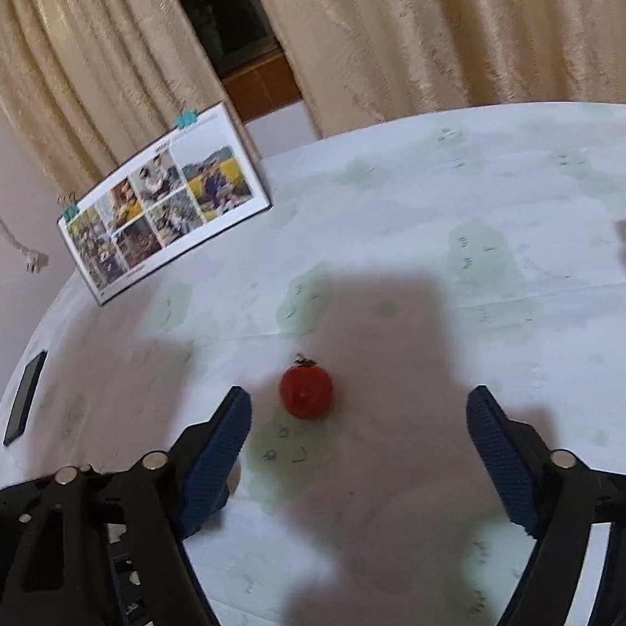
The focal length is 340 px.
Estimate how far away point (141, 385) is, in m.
0.240
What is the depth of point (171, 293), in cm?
32.7
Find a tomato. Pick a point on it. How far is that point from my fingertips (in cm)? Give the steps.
Where the fingertips would meet: at (358, 396), depth ≈ 12.9 cm
Tomato: at (305, 385), depth ≈ 16.3 cm
Forward = object depth − fingertip depth = 16.3 − 12.9 = 3.4 cm
Right of the fingertips ≈ -2.6 cm
Down from the fingertips ≈ 0.4 cm
Total distance = √(forward² + right² + down²) = √(3.4² + (-2.6)² + 0.4²) = 4.3 cm
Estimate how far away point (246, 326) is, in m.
0.245
